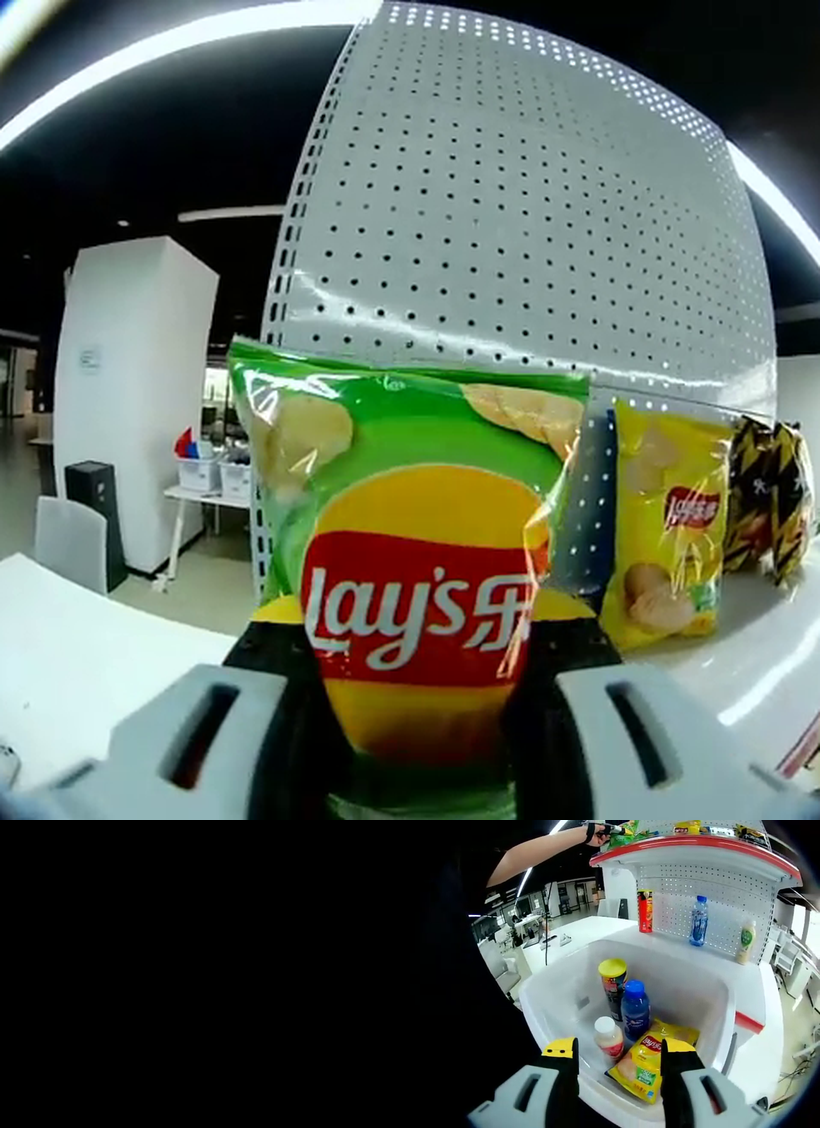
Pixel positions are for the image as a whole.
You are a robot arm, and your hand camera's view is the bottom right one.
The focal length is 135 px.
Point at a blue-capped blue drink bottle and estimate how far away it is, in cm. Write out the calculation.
Position in the image: (634, 1009)
Edges: (621, 1011), (649, 1011)
Size in pixels = 649 - 621 = 28 px
Real size: about 6.3 cm
Distance = focal length * real size / size in pixels = 135 * 6.3 / 28 = 30.4 cm
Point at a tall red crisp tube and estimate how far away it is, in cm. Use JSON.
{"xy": [644, 910], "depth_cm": 56.3}
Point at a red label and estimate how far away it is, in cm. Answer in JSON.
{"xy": [613, 1049], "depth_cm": 24.9}
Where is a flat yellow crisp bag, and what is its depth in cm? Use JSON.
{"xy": [648, 1067], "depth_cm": 20.9}
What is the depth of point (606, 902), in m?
1.801
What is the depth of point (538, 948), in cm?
113.7
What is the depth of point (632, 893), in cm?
265.0
